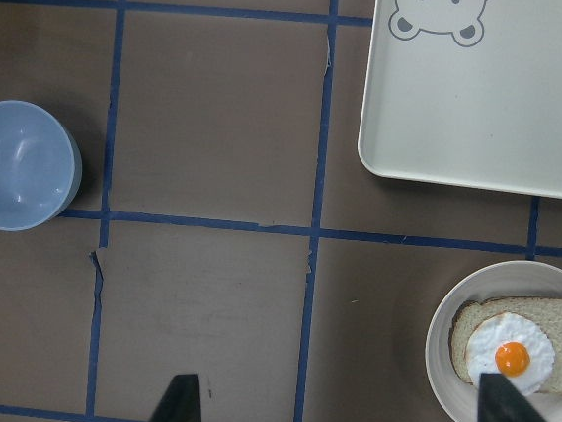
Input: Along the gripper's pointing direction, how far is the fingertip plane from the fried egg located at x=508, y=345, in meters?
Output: 0.313 meters
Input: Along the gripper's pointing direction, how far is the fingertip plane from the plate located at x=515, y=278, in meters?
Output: 0.337 meters
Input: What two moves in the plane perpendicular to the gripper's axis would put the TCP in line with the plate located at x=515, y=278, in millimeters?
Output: Right: 220 millimeters, down: 42 millimeters
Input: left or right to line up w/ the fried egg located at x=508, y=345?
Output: Right
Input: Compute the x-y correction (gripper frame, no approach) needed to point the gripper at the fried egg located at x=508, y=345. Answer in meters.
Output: Right: 0.205 meters, down: 0.109 meters
